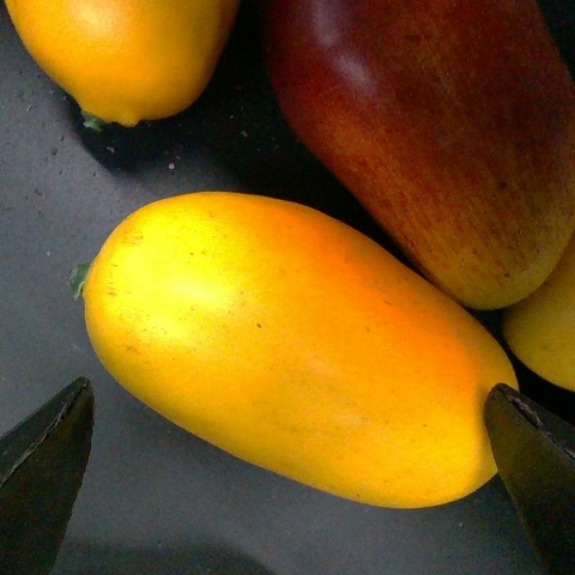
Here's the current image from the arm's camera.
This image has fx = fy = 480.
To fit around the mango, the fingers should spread 5.5 centimeters.
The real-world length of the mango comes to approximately 9.2 centimeters.
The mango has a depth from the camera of 9.1 centimeters.
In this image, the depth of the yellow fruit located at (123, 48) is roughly 9.4 centimeters.
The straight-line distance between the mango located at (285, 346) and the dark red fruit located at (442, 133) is 5.2 centimeters.
